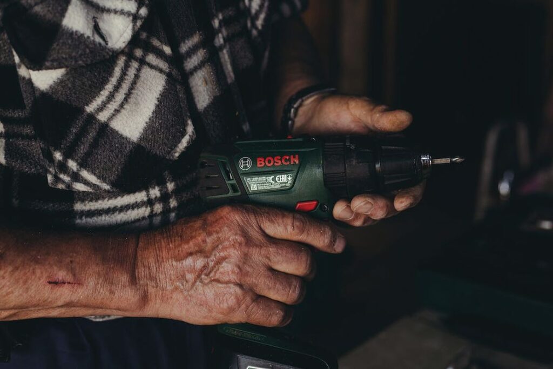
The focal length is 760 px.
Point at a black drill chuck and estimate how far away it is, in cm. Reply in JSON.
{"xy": [371, 165], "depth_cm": 62.3}
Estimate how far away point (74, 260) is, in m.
0.574
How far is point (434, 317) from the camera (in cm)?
87.3
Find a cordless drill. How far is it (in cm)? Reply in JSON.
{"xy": [310, 171], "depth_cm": 63.0}
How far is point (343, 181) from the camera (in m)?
0.629
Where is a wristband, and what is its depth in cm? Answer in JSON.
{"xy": [297, 103], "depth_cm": 74.8}
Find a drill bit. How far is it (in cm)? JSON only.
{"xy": [447, 160], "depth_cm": 63.4}
